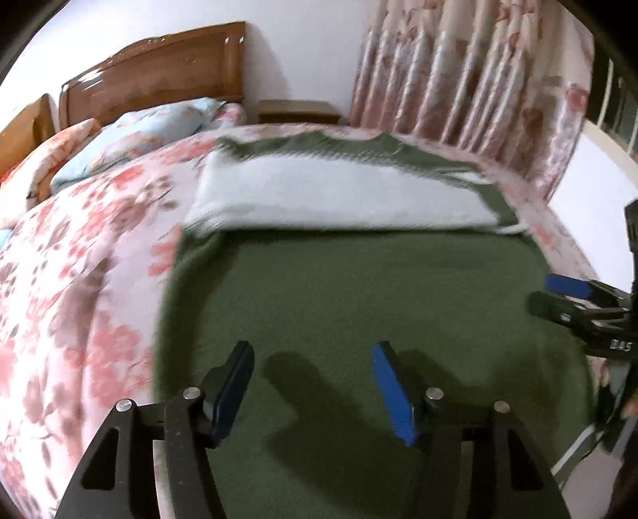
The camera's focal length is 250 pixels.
Q: Who's closer to the camera, the spot at pixel (322, 330) or the spot at pixel (377, 402)?
A: The spot at pixel (377, 402).
Q: Looking at this photo, what's the depth of the spot at pixel (224, 94)? Say it as you would aloud.
A: One hundred thirteen centimetres.
Q: Give me the range from the camera to the spot at pixel (339, 135). Say it as you would aloud.
A: Thirty-six centimetres.
Q: How far into the scene is the spot at pixel (328, 353), counting from the camera? Say it as you would aloud.
A: Fourteen centimetres.
